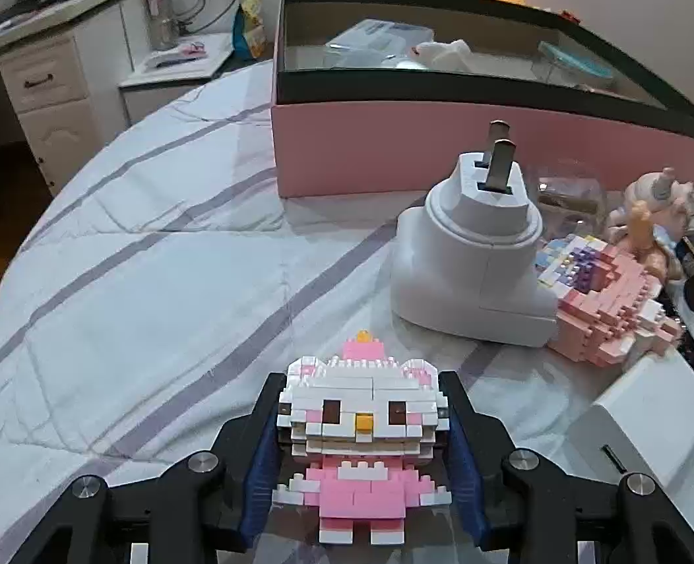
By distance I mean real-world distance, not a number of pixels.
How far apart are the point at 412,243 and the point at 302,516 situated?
86 mm

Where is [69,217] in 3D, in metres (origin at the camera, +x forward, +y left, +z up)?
(0.164, 0.137, 0.031)

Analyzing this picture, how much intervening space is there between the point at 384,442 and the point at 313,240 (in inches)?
3.57

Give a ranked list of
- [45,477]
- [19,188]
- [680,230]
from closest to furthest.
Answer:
[45,477] < [680,230] < [19,188]

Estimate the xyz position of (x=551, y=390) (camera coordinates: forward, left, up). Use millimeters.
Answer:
(120, -68, -36)

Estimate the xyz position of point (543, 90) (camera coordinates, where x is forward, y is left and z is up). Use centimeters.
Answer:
(14.8, -8.5, 8.4)

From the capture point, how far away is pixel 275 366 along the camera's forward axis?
123 mm

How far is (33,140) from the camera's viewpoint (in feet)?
2.839

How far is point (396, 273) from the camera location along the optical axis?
128 millimetres

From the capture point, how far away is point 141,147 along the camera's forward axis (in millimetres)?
201

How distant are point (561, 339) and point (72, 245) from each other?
0.200 m

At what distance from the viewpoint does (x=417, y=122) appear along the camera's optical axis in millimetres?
155

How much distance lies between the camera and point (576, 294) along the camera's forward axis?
120 millimetres

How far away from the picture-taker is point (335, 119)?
0.495 ft

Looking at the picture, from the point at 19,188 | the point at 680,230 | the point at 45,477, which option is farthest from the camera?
the point at 19,188

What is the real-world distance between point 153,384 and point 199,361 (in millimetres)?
17

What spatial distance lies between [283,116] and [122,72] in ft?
3.716

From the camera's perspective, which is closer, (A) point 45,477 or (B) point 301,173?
(A) point 45,477

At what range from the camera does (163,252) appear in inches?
5.96

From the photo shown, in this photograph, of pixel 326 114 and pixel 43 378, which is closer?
pixel 43 378

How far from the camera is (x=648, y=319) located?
0.356ft

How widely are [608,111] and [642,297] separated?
101mm

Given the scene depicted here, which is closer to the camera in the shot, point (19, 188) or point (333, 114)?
point (333, 114)
